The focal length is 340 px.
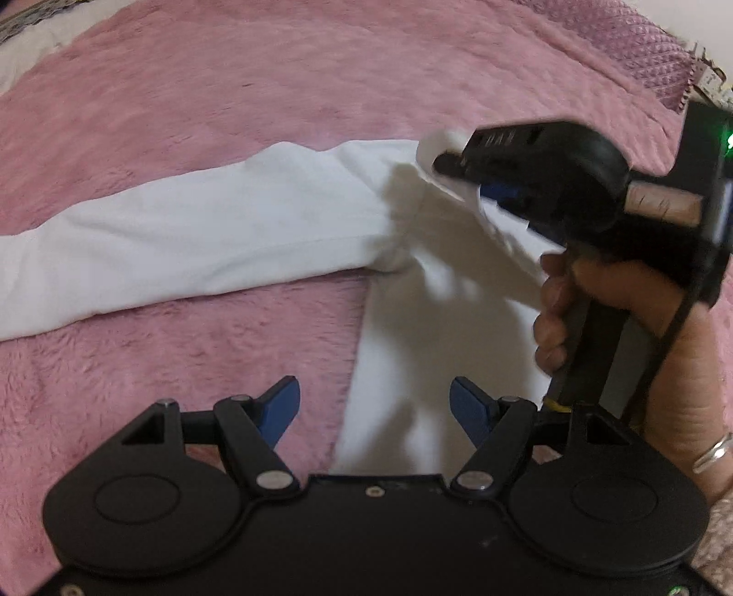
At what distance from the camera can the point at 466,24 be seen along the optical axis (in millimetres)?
723

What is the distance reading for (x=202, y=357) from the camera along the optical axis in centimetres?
17.6

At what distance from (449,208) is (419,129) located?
15.1 centimetres

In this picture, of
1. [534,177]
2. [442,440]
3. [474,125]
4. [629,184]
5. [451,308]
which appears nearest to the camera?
[629,184]

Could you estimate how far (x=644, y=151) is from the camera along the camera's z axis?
664 millimetres

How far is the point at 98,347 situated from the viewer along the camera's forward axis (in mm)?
159

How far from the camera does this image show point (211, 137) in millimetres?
296

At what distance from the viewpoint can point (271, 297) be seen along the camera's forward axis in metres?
0.208

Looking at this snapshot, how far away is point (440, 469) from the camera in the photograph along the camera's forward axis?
0.171 meters

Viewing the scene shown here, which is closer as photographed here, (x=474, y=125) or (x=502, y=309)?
(x=502, y=309)

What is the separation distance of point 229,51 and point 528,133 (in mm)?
589

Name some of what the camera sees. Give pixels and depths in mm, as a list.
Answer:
- pink bed cover (229, 91): 359 mm

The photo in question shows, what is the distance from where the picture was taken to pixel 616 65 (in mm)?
836

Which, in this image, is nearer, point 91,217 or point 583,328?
point 583,328

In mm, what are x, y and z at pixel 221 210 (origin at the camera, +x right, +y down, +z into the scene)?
(-114, -67, 231)

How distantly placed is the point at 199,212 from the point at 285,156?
0.096 meters

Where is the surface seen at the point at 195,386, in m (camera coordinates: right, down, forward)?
(-0.098, 0.046, 0.166)

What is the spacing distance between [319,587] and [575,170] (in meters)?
0.134
